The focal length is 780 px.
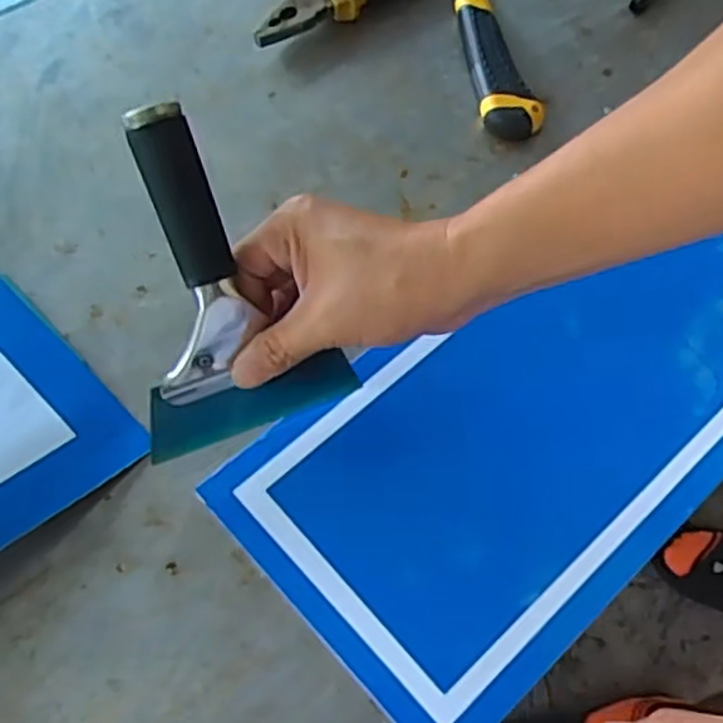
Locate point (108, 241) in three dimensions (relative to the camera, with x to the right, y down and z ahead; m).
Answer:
(-0.168, -0.079, 0.524)

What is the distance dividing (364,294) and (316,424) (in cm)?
11.5

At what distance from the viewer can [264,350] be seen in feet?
1.311

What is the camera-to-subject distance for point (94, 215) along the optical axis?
0.533 metres

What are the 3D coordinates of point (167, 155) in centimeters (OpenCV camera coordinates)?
(-9.2, -9.8, 37.5)

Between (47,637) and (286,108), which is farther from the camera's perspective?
(286,108)

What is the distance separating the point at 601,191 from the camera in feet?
1.114

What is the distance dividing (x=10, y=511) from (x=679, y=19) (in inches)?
23.33

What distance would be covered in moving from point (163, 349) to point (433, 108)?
265 millimetres

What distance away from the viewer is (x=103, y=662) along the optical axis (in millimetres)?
402

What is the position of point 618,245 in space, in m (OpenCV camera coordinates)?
(0.117, -0.053, 0.353)

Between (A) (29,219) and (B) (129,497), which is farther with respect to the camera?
(A) (29,219)

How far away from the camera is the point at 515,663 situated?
403mm

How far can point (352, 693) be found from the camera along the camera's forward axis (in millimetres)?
397

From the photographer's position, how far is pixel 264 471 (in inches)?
17.51

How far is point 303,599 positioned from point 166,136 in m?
0.245

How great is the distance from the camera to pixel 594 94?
582 mm

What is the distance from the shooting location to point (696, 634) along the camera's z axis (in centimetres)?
112.4

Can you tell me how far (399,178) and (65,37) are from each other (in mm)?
290

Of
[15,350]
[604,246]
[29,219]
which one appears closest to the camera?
[604,246]

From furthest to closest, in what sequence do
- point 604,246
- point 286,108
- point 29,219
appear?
point 286,108
point 29,219
point 604,246

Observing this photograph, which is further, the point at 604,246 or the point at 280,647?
the point at 280,647

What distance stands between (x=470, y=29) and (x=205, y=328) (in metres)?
0.343
